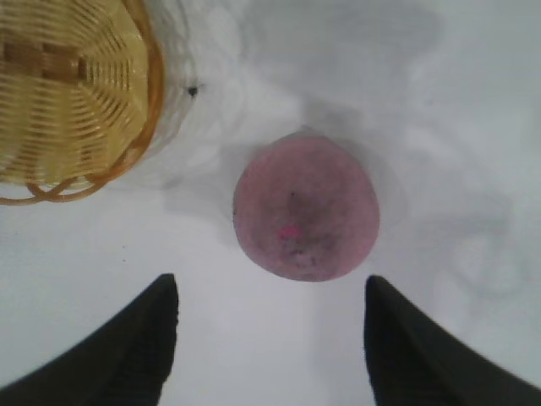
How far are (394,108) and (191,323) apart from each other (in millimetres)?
153

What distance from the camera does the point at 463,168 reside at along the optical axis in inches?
7.49

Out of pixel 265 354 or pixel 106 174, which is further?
pixel 265 354

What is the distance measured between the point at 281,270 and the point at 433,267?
0.081m

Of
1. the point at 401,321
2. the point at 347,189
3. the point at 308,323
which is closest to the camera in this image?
the point at 401,321

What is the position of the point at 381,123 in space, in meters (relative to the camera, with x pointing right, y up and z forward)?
(0.048, 0.031, 0.191)

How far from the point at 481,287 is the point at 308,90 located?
12.1 cm

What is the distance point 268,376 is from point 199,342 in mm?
42

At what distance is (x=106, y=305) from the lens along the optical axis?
0.800 feet

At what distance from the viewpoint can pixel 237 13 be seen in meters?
0.191

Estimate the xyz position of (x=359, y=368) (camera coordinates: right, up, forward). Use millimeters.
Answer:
(45, -91, 228)

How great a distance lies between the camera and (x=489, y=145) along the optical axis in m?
0.186

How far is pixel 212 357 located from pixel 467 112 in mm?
180

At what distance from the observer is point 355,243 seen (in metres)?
0.167

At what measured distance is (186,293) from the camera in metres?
0.233

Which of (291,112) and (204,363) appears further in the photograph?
(204,363)

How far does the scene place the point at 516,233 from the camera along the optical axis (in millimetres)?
194

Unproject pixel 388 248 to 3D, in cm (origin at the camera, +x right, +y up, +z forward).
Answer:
(5.4, -2.6, 20.5)

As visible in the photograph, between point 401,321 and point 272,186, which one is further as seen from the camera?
point 272,186

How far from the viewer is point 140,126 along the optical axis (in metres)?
0.190

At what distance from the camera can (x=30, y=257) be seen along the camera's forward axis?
24.3 centimetres

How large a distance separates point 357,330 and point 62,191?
0.156 metres

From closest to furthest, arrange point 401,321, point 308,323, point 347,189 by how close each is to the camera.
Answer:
point 401,321
point 347,189
point 308,323
